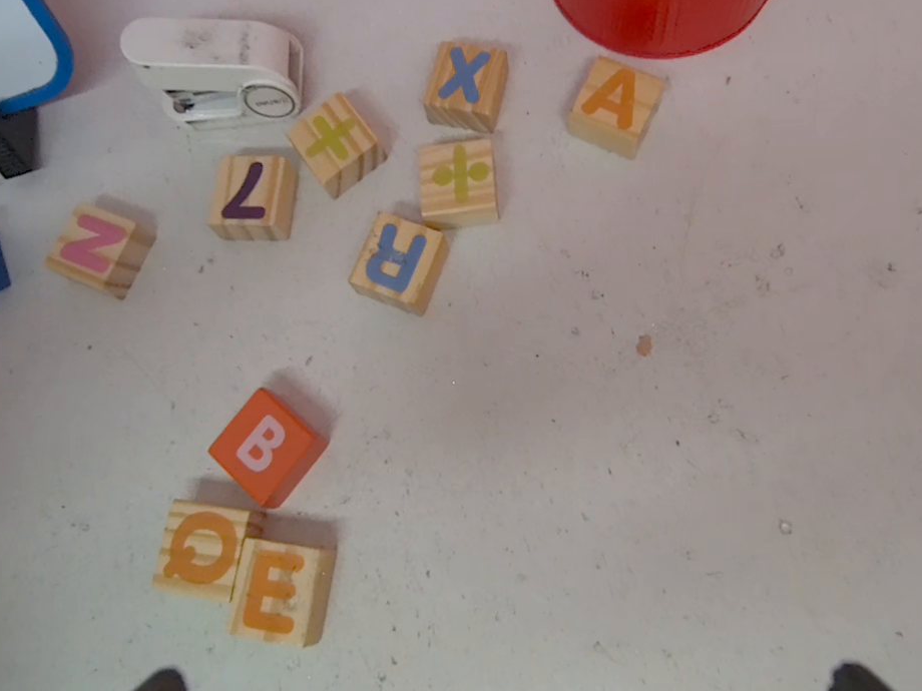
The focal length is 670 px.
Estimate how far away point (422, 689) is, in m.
0.234
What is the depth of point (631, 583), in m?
0.238
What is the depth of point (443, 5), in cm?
31.7
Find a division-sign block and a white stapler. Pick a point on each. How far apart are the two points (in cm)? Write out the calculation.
Division-sign block: pixel (96, 253), depth ≈ 27.9 cm
White stapler: pixel (222, 69), depth ≈ 27.6 cm
Gap in the image plane ≈ 8.8 cm
Depth gap = 27.9 − 27.6 = 0.3 cm
Total distance = √(gap in the image plane² + depth gap²) = √(8.8² + 0.3²) = 8.8 cm
